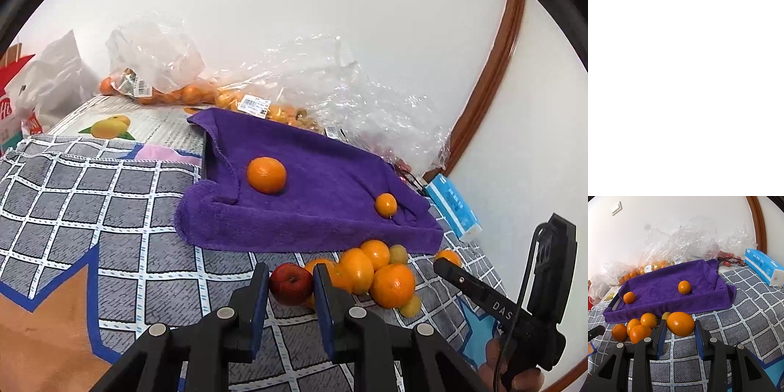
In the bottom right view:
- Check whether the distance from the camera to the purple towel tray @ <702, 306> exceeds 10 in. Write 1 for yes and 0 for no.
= 0
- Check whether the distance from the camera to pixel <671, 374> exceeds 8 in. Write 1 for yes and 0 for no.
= 0
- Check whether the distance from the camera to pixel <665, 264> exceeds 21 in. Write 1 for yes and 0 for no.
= 0
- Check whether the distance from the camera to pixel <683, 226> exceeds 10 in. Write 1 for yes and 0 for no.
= 1
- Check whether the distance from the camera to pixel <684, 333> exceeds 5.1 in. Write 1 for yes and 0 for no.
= 0
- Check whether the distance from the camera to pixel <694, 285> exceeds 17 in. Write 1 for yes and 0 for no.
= 0
